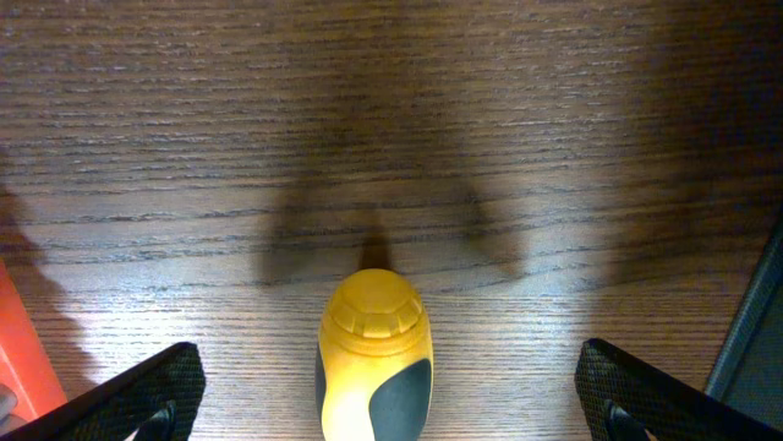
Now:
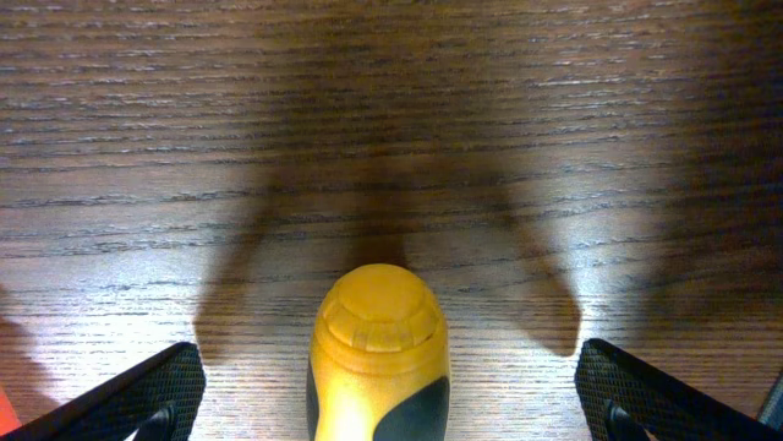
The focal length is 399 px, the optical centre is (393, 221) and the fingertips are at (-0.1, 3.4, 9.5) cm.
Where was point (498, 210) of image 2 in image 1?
[472, 224]
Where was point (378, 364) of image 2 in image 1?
[373, 347]
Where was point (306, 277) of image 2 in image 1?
[314, 280]
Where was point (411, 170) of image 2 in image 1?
[400, 193]
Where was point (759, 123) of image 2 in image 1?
[679, 154]
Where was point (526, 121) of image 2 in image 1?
[492, 154]
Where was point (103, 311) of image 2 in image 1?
[143, 308]
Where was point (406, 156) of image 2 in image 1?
[396, 181]
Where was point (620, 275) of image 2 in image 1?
[576, 277]
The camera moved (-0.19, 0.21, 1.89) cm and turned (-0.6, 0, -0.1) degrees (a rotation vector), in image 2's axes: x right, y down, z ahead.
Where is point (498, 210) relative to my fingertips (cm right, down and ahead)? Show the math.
In image 1: (472, 224)
Lens distortion: small
With the camera's turn undone = (472, 224) rotated by (0.6, 0, 0.1) degrees = (472, 220)
Disparity in x = 472 − 498 = -26 px
Pixels from centre = 472 − 393 = 79 px
Depth = (focal length × move right − pixels from centre × move ahead) / disparity = (399 × (-0.19) − 79 × 1.89) / (-26) = (-75.81 − 149.31) / (-26) = -225.12 / (-26) = 8.7 cm
Right of the camera = (x − centre x) × depth / focal length = (498 − 393) × 8.7 / 399 = 2.3 cm
Down from the camera = (y − centre y) × depth / focal length = (210 − 221) × 8.7 / 399 = -0.2 cm
From the fingertips = (right, down, depth) − fingertips = (2.3, -0.2, 8.7) − (-0.1, 3.4, 9.5) = (2.4, -3.6, -0.8) cm
Is that point where the fingertips would close? no
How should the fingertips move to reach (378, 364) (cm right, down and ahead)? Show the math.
In image 1: (373, 347)
Lens distortion: small
With the camera's turn undone = (373, 347) rotated by (0.6, 0, 0.1) degrees = (373, 342)
Disparity in y = 342 − 364 = -22 px
Pixels from centre = 342 − 221 = 121 px
Depth = (focal length × move down − pixels from centre × move ahead) / disparity = (399 × 0.21 − 121 × 1.89) / (-22) = (83.79 − 228.69) / (-22) = -144.9 / (-22) = 6.6 cm
Right of the camera = (x − centre x) × depth / focal length = (378 − 393) × 6.6 / 399 = -0.2 cm
Down from the camera = (y − centre y) × depth / focal length = (364 − 221) × 6.6 / 399 = 2.4 cm
From the fingertips = (right, down, depth) − fingertips = (-0.2, 2.4, 6.6) − (-0.1, 3.4, 9.5) = (-0.1, -1.0, -2.9) cm
Is that point where the fingertips would close? no
